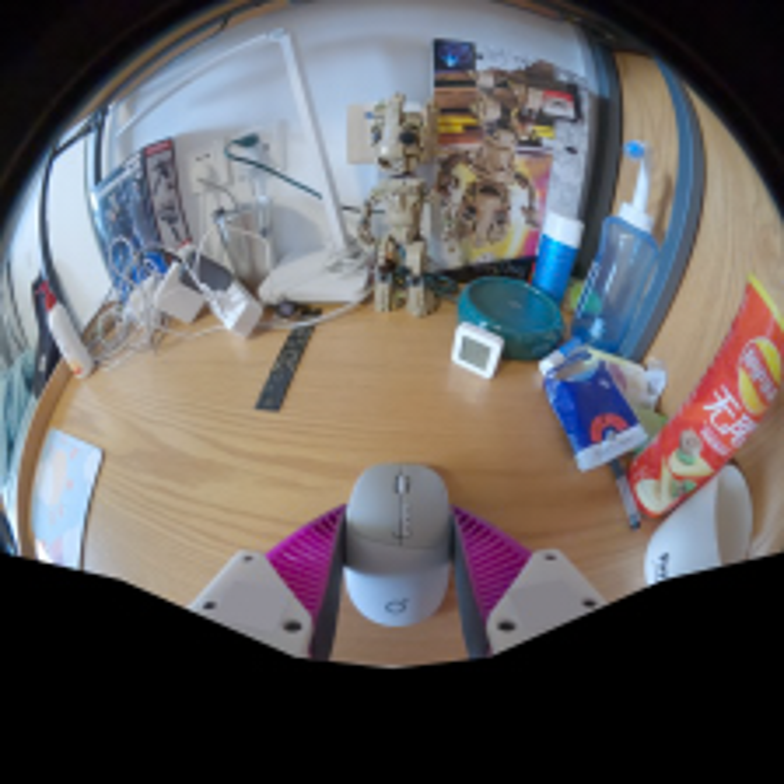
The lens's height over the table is 20 centimeters.
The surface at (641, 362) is 2 centimeters above the table.
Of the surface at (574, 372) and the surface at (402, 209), the surface at (402, 209) is higher.
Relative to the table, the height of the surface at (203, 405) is 0 centimeters.
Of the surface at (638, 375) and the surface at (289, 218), the surface at (289, 218) is higher.
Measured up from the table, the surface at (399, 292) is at 2 centimeters.
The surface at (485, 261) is 4 centimeters above the table.
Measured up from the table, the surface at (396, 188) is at 14 centimeters.
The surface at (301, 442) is 0 centimeters above the table.
